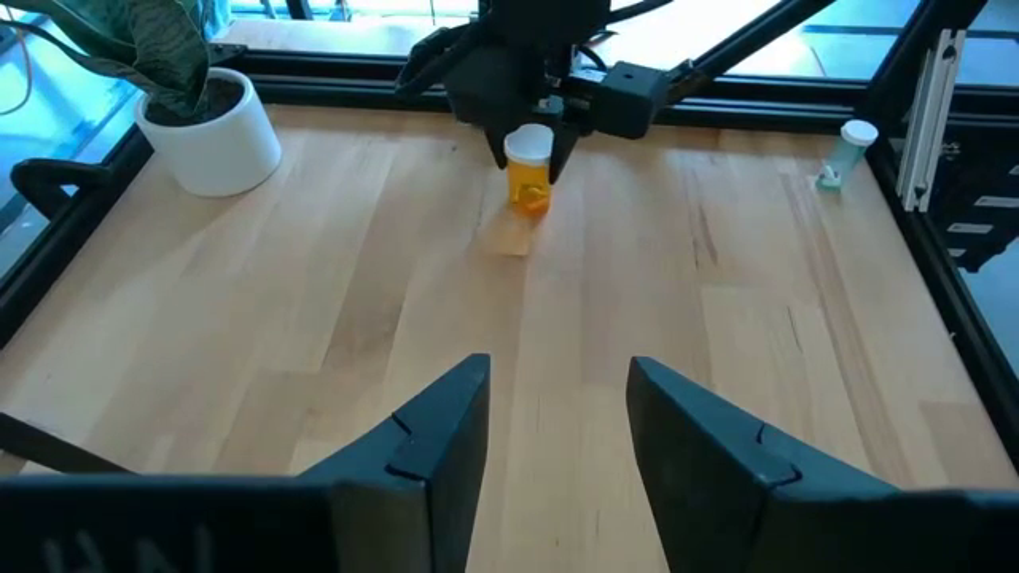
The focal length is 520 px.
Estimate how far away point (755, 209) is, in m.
0.473
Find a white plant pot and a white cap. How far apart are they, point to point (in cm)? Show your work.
White plant pot: pixel (220, 153), depth ≈ 45.3 cm
White cap: pixel (529, 142), depth ≈ 41.4 cm
Gap across the image ≈ 27.2 cm
Depth gap = 45.3 - 41.4 = 3.9 cm
Distance = √(gap across the image² + depth gap²) = √(27.2² + 3.9²) = 27.5 cm
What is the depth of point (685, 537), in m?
0.077
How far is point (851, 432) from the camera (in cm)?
34.8
